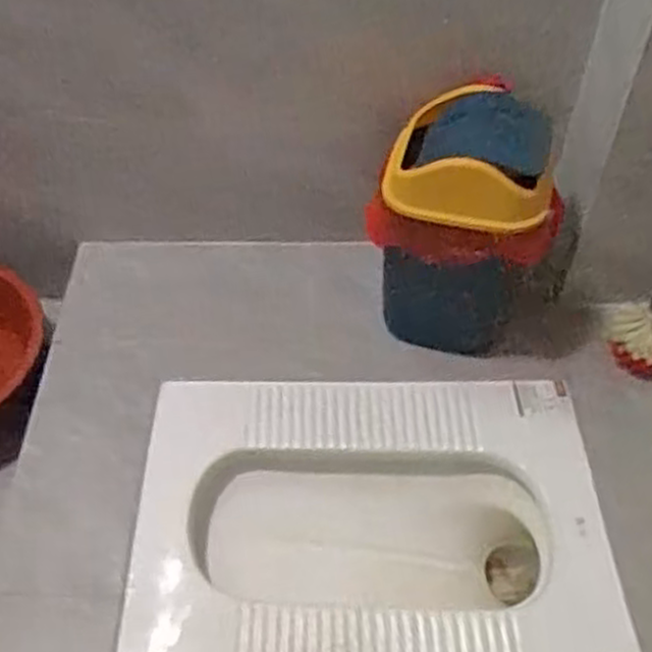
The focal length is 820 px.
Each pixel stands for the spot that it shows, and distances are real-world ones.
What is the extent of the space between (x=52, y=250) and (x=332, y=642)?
2.896 feet

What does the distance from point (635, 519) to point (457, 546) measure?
23.4cm

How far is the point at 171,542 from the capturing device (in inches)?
40.59

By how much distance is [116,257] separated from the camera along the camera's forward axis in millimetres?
1331

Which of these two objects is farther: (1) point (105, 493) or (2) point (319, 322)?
(2) point (319, 322)

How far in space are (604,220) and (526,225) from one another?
7.44 inches

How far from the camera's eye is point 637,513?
1.139 metres

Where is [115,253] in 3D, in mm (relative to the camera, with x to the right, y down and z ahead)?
(-350, -121, 1339)

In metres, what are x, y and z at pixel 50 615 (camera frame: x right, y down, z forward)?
(-0.335, 0.352, 0.985)

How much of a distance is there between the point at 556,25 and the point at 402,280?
1.334ft

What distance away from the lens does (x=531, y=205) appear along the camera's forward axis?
1.045 m

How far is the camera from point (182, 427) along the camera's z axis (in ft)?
3.778

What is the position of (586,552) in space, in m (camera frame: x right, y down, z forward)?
(0.317, 0.277, 1.047)

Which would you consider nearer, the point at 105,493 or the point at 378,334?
the point at 105,493

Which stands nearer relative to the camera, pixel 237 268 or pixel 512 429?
pixel 512 429

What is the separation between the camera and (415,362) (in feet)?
4.197

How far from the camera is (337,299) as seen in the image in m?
1.290

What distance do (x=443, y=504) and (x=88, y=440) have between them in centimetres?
49.9

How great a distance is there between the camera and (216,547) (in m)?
1.128

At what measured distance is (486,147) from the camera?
1.211 m

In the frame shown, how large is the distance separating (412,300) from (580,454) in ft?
1.073
